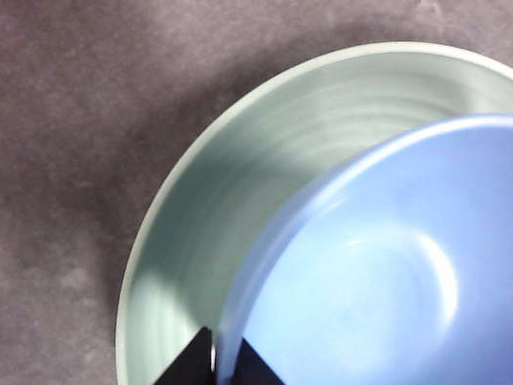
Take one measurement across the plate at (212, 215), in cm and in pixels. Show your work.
Physical size ≈ 14.6 cm
Edge pixels: (118, 301), (457, 49)
Size in pixels = √((457 - 118)² + (301 - 49)²) = 422 px
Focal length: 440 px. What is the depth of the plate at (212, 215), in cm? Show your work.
Depth = focal length × physical size / size in pixels = 440 × 14.6 / 422 = 15.2 cm
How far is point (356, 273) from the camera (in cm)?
16.2
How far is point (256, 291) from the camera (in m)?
0.096
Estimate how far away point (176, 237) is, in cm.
15.7
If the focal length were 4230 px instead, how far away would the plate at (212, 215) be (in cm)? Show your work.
Depth = focal length × physical size / size in pixels = 4230 × 14.6 / 422 = 146.3 cm
